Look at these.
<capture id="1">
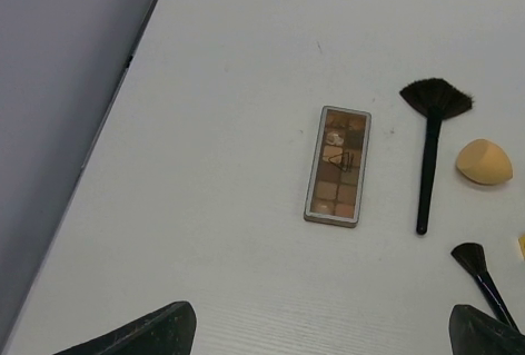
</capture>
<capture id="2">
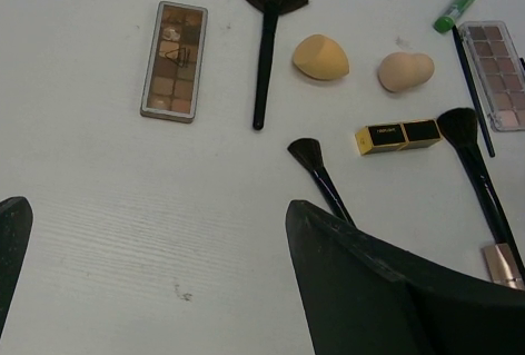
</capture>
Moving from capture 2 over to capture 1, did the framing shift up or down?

up

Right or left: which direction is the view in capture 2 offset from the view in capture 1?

right

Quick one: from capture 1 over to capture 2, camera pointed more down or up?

down

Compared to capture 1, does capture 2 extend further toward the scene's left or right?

right

